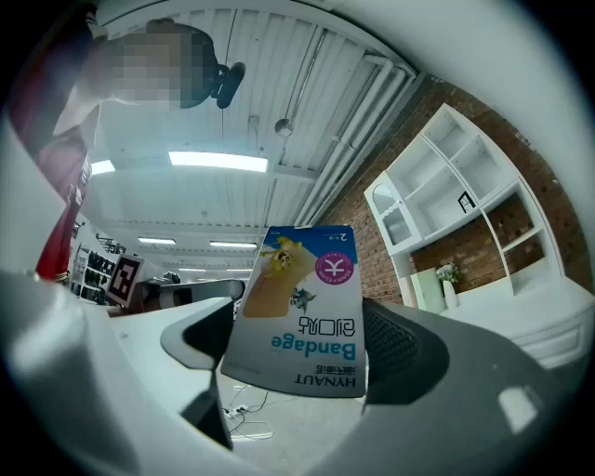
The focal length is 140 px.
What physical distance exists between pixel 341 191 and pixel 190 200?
112.34 inches

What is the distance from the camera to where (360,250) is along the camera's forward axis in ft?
5.734

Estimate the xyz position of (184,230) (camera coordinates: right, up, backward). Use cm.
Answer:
(-284.9, 11.7, -299.0)

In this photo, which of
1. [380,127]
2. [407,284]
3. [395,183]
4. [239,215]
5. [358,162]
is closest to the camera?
[407,284]

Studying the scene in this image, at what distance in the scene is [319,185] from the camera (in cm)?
197.7

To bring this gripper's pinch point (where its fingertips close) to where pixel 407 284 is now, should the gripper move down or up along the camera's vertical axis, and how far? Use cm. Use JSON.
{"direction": "down", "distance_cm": 30.6}

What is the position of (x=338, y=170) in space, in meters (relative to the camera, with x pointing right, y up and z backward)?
(0.544, 0.862, -1.765)

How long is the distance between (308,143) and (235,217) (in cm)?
224.1

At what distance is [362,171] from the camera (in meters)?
1.712

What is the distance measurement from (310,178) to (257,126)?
3.375 feet

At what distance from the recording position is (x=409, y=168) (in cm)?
97.7

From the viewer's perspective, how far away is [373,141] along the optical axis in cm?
142.6

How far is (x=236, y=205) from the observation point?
2.772m

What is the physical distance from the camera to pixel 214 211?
9.222 ft

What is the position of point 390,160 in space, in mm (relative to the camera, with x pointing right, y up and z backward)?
(1008, 810, -1275)

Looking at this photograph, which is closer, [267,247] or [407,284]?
[267,247]

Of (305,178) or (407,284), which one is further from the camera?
(305,178)

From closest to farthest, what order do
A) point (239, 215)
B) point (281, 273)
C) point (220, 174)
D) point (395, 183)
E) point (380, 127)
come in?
1. point (281, 273)
2. point (395, 183)
3. point (380, 127)
4. point (220, 174)
5. point (239, 215)

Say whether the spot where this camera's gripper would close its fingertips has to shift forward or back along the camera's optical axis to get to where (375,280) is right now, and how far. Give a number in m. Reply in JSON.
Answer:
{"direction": "forward", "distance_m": 1.372}

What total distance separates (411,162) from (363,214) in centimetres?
88.0

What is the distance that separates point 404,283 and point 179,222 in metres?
4.326

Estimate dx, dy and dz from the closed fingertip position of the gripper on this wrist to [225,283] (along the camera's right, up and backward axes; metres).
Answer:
(-0.083, -0.007, -0.052)

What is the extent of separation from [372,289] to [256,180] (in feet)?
7.715

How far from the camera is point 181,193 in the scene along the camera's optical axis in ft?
7.134

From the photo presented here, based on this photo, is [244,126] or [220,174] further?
[220,174]

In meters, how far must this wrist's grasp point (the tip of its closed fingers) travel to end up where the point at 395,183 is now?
1.281

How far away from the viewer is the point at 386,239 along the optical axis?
1045 millimetres
